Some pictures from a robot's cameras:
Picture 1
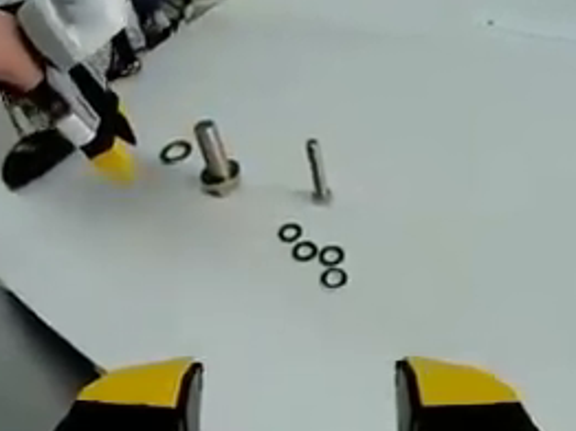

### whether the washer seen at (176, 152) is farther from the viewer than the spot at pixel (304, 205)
yes

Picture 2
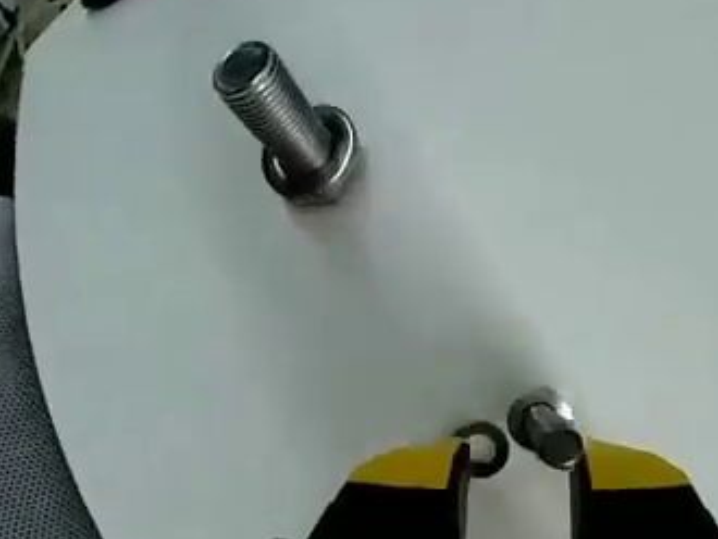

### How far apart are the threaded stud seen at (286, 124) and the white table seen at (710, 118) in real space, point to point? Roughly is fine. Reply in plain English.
6 in or so.

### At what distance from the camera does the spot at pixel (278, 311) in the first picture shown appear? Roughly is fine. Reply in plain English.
12 in or so.

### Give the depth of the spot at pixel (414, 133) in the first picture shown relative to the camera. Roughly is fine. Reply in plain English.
Estimated at 17 in.

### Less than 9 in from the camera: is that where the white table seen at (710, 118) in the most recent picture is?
yes

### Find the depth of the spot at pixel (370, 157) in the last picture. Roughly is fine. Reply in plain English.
That's 7 in.

